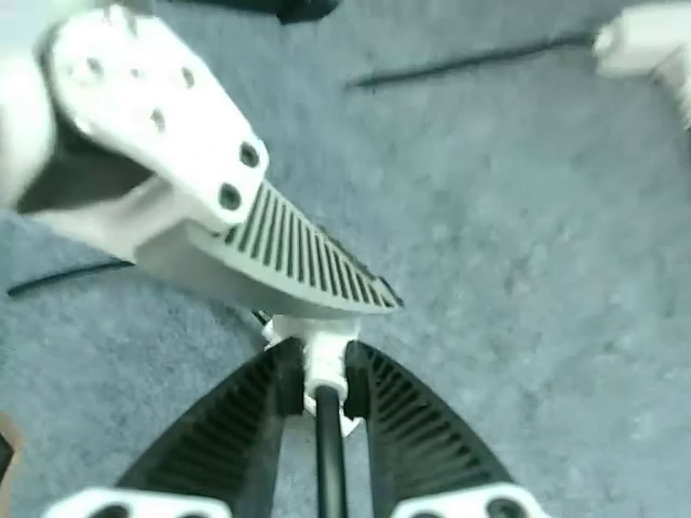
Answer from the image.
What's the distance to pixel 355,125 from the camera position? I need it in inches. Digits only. 10.1
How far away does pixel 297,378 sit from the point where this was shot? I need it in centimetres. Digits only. 11.7
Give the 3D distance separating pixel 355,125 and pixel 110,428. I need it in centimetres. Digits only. 18.5
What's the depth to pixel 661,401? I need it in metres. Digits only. 0.231
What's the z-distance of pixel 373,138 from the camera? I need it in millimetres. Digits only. 256
